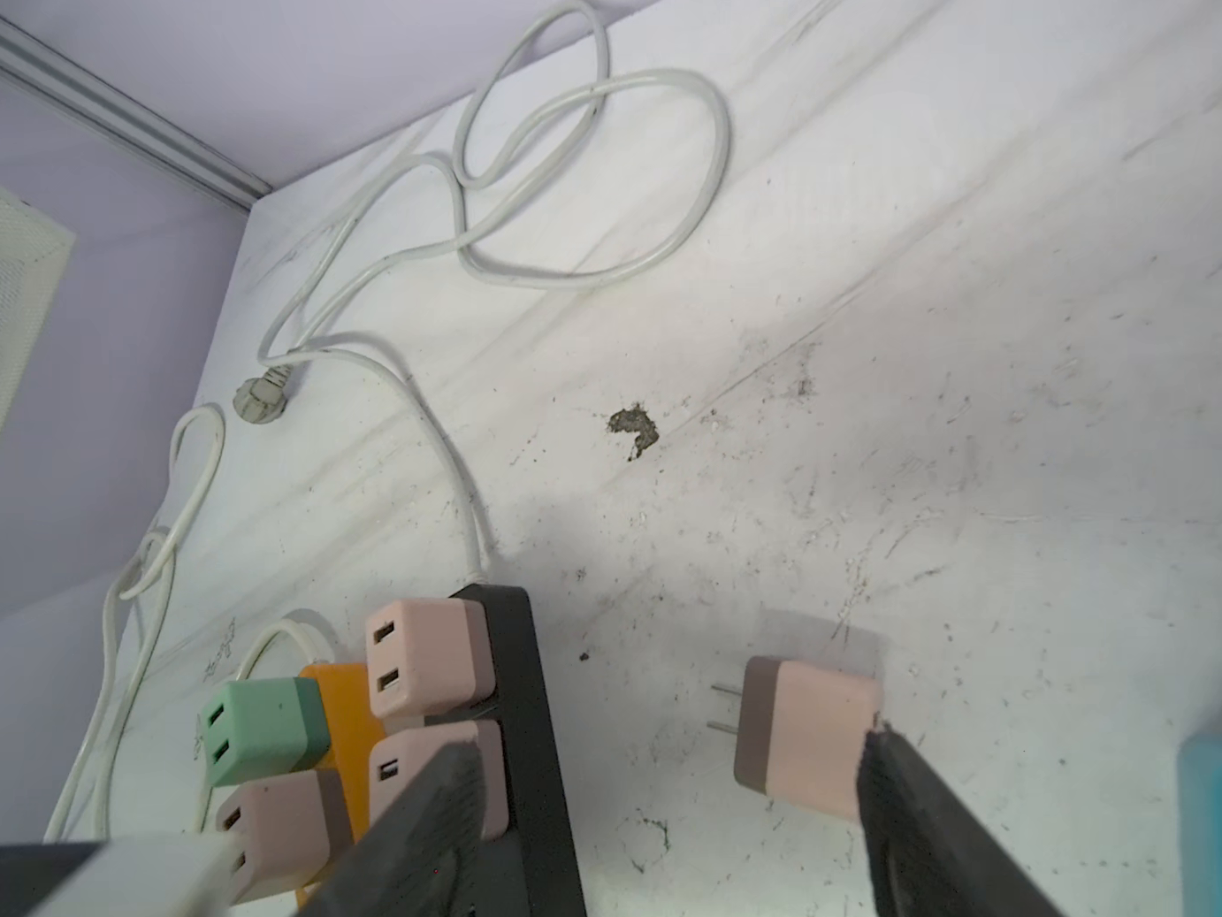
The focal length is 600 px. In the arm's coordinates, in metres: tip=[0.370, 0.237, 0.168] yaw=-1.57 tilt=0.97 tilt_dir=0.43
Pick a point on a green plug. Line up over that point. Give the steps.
Green plug: at (258, 720)
Spot straight below the gripper: (857, 719)
Error right in the image ≈ -0.274 m
Error up in the image ≈ -0.004 m
Image right, in the arm's axes = (cos(yaw), sin(yaw)) = (cos(-1.57), sin(-1.57)) = (0.001, -1.000)
Image up, in the arm's axes = (-sin(yaw), cos(yaw)) = (1.000, 0.001)
Move = error right × image right + error up × image up = -0.274 × (0.001, -1.000) + (-0.004) × (1.000, 0.001) = (-0.004, 0.274) m
Target = tip + move = (0.370, 0.237) + (-0.004, 0.274) = (0.366, 0.511) m
Length of the move = √((-0.004)² + 0.274²) = 0.274 m
Lined up before the move (within 0.02 m)? 0.274 ≥ 0.02, so no
